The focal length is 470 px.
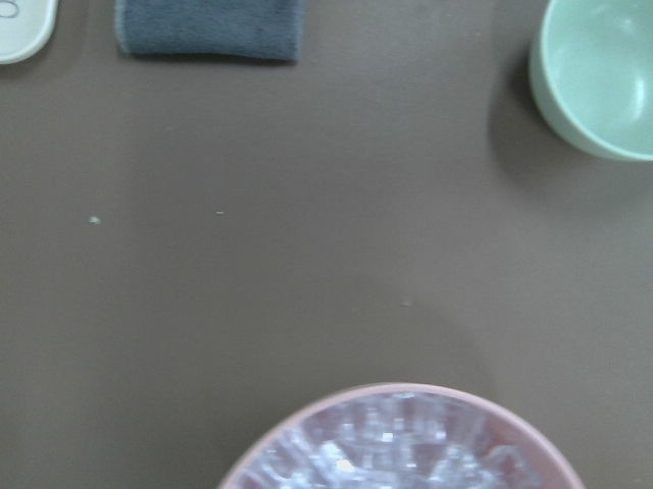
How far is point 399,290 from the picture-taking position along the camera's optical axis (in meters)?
0.325

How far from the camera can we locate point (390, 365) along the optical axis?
32.2 centimetres

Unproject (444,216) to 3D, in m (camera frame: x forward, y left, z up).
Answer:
(0.328, -0.081, 0.018)

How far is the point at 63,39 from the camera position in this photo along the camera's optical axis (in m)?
0.324

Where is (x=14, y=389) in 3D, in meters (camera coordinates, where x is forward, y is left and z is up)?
(0.312, 0.208, -0.098)

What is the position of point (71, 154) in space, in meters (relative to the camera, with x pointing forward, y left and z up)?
(0.321, 0.174, 0.060)

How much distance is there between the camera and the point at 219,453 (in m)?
0.315

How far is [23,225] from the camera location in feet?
1.041

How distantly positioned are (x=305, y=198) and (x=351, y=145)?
4.9 cm

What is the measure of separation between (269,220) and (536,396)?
22.0 centimetres

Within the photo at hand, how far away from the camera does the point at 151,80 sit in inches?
12.80

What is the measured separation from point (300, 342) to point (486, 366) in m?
0.128

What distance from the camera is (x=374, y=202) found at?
0.327m

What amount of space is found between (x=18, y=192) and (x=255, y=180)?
0.160 metres

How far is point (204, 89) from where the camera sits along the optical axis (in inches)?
12.84

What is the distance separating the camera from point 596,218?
0.331 meters

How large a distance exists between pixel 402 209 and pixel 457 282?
63 mm

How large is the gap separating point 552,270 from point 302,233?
176 mm
